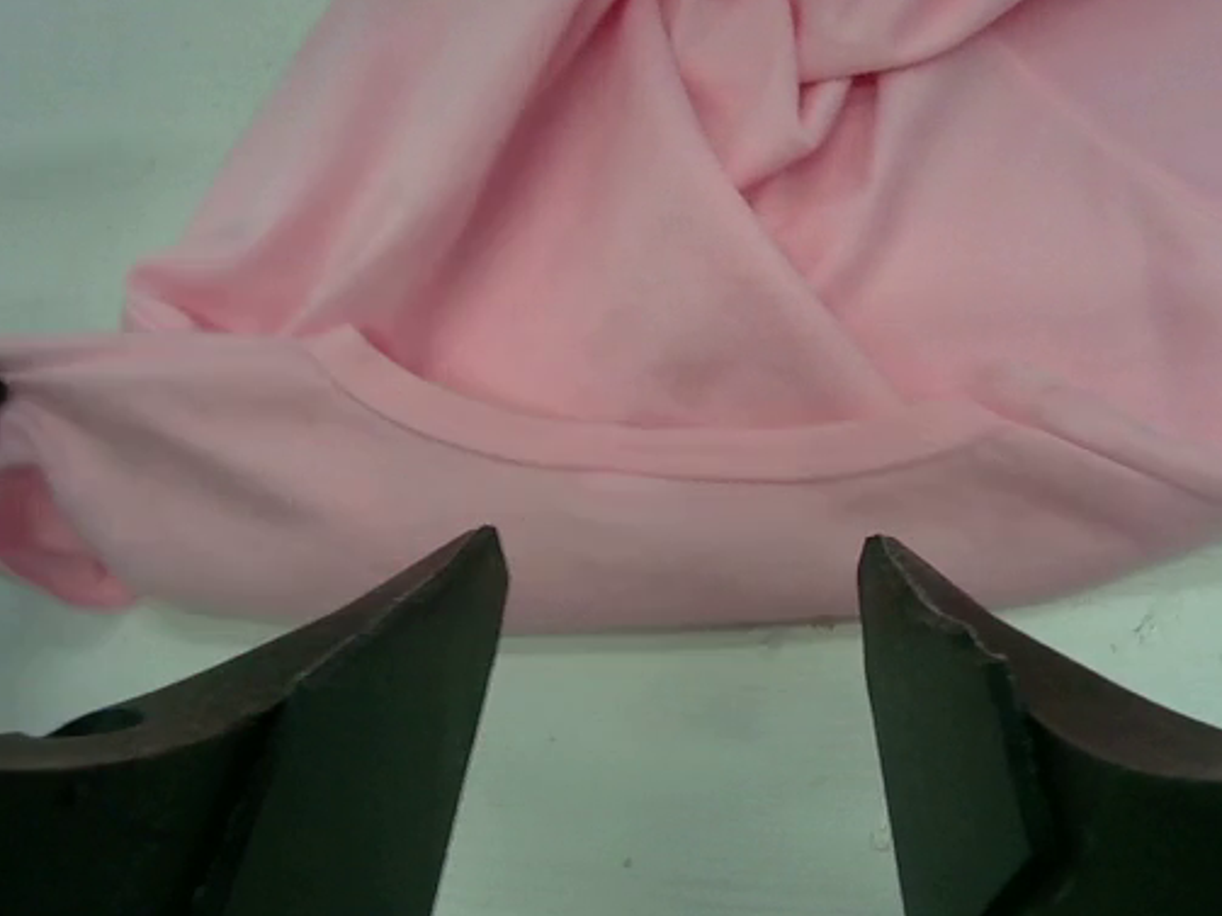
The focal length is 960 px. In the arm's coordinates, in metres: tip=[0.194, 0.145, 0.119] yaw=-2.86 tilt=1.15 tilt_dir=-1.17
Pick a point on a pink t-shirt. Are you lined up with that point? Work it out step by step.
Pink t-shirt: at (700, 222)
Spot straight below the gripper: (796, 614)
Offset right in the picture ≈ -0.027 m
Offset up in the picture ≈ 0.115 m
Picture right, in the arm's axes = (cos(yaw), sin(yaw)) = (cos(-2.86), sin(-2.86)) = (-0.961, -0.278)
Picture up, in the arm's axes = (-sin(yaw), cos(yaw)) = (0.278, -0.961)
Move = offset right × picture right + offset up × picture up = -0.027 × (-0.961, -0.278) + 0.115 × (0.278, -0.961) = (0.058, -0.103) m
Goal = tip + move = (0.194, 0.145) + (0.058, -0.103) = (0.252, 0.042) m
Distance to move = √(0.058² + (-0.103)²) = 0.118 m
Lined up (within 0.02 m)? 0.118 ≥ 0.02, so no
